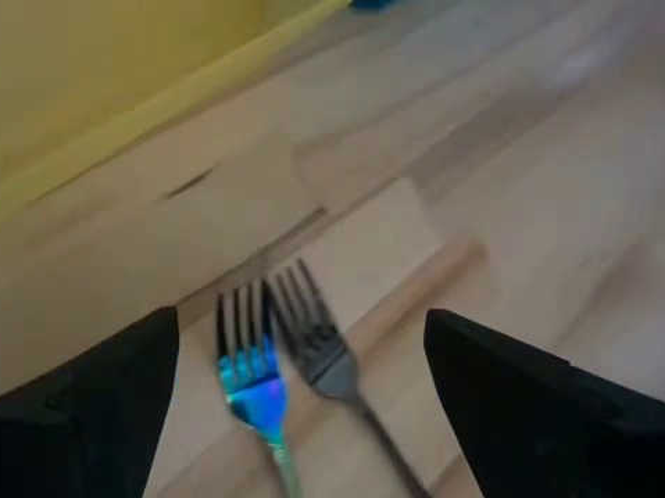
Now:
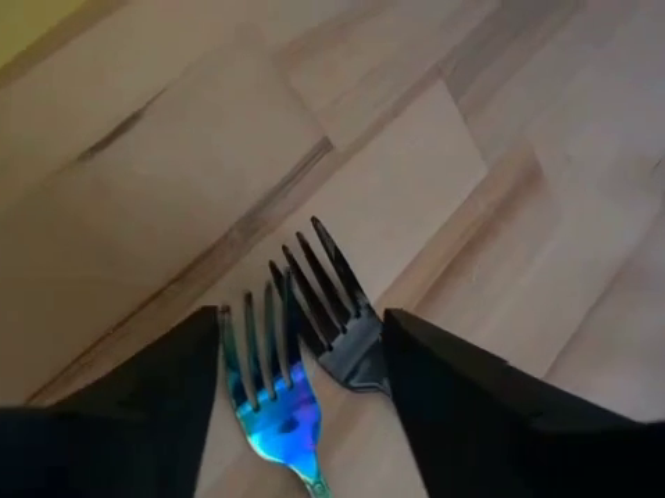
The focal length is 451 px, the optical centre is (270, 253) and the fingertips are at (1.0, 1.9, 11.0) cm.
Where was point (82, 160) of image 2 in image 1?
[163, 199]
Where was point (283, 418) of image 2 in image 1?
[258, 385]
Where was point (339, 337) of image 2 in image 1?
[311, 351]
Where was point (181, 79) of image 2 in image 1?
[229, 159]
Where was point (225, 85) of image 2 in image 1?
[258, 164]
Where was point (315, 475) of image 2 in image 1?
[280, 442]
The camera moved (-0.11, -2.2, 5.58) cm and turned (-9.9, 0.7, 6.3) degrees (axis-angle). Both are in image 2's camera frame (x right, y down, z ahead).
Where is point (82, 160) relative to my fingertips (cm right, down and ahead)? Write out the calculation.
In image 1: (163, 199)
Lens distortion: small
Corrected for the turn = (163, 199) rotated by (9.9, -0.7, -6.3) degrees = (143, 130)
Disparity in x = 143 - 82 = 61 px
Pixels from centre = 143 - 270 = -127 px
Depth = (focal length · move right - pixels from centre · move ahead) / disparity = (451 · (-0.11) - (-127) · 5.58) / 61 = (-49.61 - (-708.66)) / 61 = 659.05 / 61 = 10.8 cm
Right of the camera = (x - centre x) · depth / focal length = (82 - 270) · 10.8 / 451 = -4.5 cm
Down from the camera = (y - centre y) · depth / focal length = (160 - 253) · 10.8 / 451 = -2.2 cm
Offset = (right, down, depth) - fingertips = (-4.5, -2.2, 10.8) - (1.0, 1.9, 11.0) = (-5.5, -4.1, -0.2) cm
Is that point where the fingertips would close? no
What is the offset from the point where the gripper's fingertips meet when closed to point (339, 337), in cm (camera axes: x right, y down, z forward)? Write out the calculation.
In image 1: (311, 351)
Lens distortion: small
Corrected for the turn = (311, 351) rotated by (9.9, -0.7, -6.3) degrees = (311, 267)
Disparity in y = 267 - 337 = -70 px
Pixels from centre = 267 - 253 = 14 px
Depth = (focal length · move down - pixels from centre · move ahead) / disparity = (451 · (-2.2) - 14 · 5.58) / (-70) = (-992.2 - 78.12) / (-70) = -1070.32 / (-70) = 15.3 cm
Right of the camera = (x - centre x) · depth / focal length = (339 - 270) · 15.3 / 451 = 2.3 cm
Down from the camera = (y - centre y) · depth / focal length = (337 - 253) · 15.3 / 451 = 2.8 cm
Offset = (right, down, depth) - fingertips = (2.3, 2.8, 15.3) - (1.0, 1.9, 11.0) = (1.3, 0.9, 4.3) cm
Is that point where the fingertips would close? no
